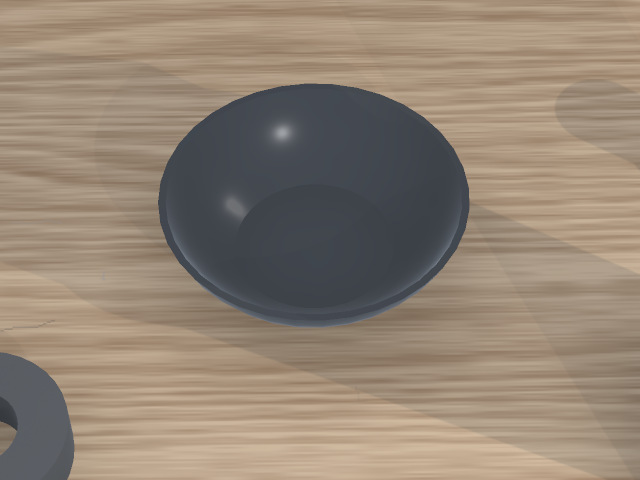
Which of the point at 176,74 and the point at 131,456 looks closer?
the point at 131,456

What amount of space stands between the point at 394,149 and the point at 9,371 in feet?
0.60

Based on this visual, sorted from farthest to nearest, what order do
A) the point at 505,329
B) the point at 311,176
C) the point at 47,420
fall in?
the point at 311,176 > the point at 505,329 > the point at 47,420

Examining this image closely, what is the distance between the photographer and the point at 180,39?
75.8 cm

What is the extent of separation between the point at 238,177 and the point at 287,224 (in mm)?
29

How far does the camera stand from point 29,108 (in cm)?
73.1

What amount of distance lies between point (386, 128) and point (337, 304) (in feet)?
0.26

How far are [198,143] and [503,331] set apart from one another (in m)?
0.14

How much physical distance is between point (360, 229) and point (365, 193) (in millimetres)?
19

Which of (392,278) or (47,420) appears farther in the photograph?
(392,278)

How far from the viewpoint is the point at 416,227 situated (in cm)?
67.4

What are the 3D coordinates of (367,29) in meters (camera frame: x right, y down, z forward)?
(0.022, -0.096, 0.761)

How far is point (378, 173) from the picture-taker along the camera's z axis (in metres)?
0.69

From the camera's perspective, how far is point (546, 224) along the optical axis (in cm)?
68.8

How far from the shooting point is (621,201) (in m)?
0.70

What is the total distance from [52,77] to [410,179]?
0.17 meters

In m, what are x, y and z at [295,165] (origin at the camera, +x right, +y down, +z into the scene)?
(-0.010, -0.031, 0.698)

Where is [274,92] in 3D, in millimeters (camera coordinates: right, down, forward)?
(-19, -61, 688)

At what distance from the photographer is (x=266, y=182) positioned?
694 millimetres

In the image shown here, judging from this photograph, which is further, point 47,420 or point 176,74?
point 176,74

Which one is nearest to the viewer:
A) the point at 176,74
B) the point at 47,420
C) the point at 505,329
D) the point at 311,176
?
the point at 47,420

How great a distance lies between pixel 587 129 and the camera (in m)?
0.72

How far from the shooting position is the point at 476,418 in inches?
24.75
